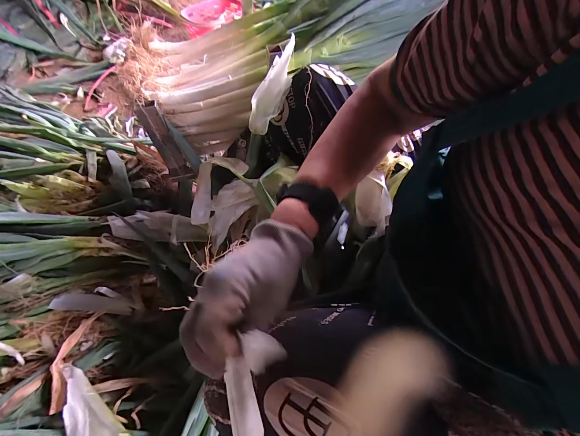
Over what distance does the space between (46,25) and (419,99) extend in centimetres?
146.3

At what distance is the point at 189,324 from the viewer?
0.22 meters

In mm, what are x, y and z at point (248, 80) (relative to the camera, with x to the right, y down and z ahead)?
(-80, -264, 515)

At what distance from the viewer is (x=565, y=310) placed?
172 millimetres

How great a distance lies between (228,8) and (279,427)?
1.34 metres

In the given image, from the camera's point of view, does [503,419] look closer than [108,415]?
Yes

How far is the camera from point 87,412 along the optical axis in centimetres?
47.0

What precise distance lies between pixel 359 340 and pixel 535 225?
0.654 ft

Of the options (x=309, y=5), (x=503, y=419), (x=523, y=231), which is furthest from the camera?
(x=309, y=5)

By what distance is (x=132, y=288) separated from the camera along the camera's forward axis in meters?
0.60

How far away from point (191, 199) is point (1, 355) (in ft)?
1.53

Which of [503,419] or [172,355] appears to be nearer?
[503,419]

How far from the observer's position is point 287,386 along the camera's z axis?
0.26 metres

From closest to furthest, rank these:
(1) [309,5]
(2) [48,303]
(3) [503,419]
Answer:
1. (3) [503,419]
2. (1) [309,5]
3. (2) [48,303]

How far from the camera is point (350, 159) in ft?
1.01

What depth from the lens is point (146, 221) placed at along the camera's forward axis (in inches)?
25.24

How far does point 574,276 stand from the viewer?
0.555 feet

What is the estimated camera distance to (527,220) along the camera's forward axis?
190 mm

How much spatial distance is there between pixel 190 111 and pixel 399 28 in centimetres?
43.0

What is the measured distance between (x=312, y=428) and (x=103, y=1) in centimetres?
157.0

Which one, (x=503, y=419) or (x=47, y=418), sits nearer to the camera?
(x=503, y=419)

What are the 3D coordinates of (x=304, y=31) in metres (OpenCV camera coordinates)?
(0.029, -0.381, 0.551)

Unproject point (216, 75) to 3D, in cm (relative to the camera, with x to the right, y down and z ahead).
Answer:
(-16.2, -31.2, 59.0)
